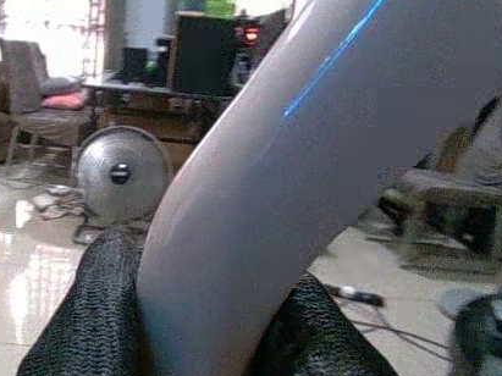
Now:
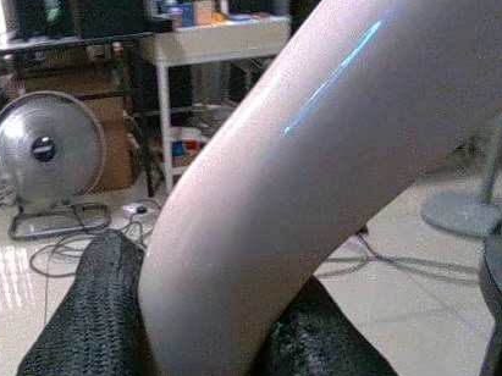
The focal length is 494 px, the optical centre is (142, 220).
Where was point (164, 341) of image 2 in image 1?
moved
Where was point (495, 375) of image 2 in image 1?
out of view
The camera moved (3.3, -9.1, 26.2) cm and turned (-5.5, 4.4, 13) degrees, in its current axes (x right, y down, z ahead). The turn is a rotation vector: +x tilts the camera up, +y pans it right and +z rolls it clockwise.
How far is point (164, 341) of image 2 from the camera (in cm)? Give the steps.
Match in image 1: it moved, so can't triangulate
Depth by eye ≈ 7.2 cm
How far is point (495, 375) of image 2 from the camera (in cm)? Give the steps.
Match in image 1: out of view, so can't triangulate
Depth by eye ≈ 73.2 cm
